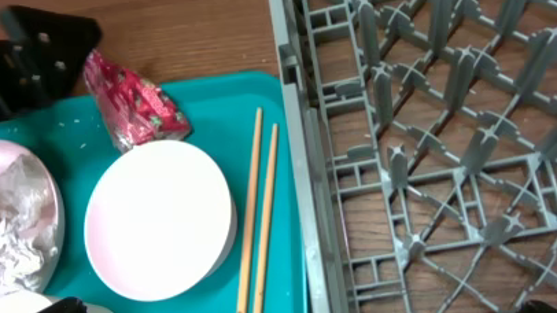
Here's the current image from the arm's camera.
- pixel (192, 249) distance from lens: 36.0 cm
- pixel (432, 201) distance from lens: 30.9 cm
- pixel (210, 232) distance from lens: 35.6 cm
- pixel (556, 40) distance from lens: 25.4 cm
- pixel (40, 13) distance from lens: 31.6 cm
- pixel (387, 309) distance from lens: 31.5 cm
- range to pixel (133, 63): 45.0 cm
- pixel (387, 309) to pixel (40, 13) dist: 32.1 cm
